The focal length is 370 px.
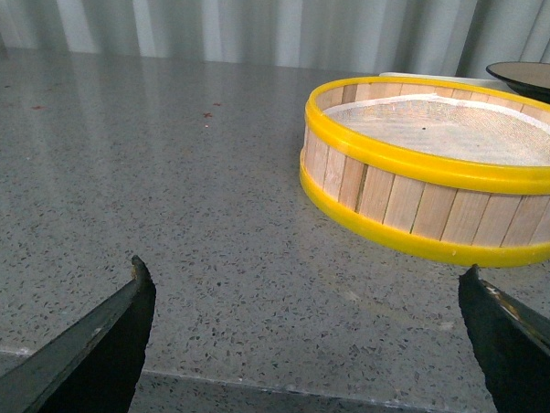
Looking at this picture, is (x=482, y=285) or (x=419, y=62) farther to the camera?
(x=419, y=62)

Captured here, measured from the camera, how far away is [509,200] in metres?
0.20

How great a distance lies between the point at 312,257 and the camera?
0.746ft

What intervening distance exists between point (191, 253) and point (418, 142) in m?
0.23

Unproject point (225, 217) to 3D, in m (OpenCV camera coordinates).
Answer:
(-0.035, 0.008, 0.260)

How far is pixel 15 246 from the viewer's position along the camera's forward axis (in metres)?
0.22

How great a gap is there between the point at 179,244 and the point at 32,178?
0.16 meters

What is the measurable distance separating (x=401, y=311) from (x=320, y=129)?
0.423 feet

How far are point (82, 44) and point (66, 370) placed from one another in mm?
857

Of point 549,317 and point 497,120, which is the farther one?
point 497,120

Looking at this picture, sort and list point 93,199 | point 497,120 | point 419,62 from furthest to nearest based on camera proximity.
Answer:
point 419,62 → point 497,120 → point 93,199

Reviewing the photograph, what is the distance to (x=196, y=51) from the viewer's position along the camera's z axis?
0.75 meters

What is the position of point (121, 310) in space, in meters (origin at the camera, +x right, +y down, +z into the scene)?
(-0.034, 0.023, 0.079)

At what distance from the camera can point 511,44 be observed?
681 millimetres

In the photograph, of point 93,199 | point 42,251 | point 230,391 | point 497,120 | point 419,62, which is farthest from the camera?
point 419,62

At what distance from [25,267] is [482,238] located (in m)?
0.27

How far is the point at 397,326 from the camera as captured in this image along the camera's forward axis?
18.3 cm

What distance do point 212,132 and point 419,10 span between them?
532 millimetres

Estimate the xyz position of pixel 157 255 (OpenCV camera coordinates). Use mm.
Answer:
(-72, 30, 221)

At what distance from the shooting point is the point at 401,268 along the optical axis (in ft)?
0.73

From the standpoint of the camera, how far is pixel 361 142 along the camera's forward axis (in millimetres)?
224

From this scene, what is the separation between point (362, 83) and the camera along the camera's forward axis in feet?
1.20

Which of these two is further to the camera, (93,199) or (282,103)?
(282,103)
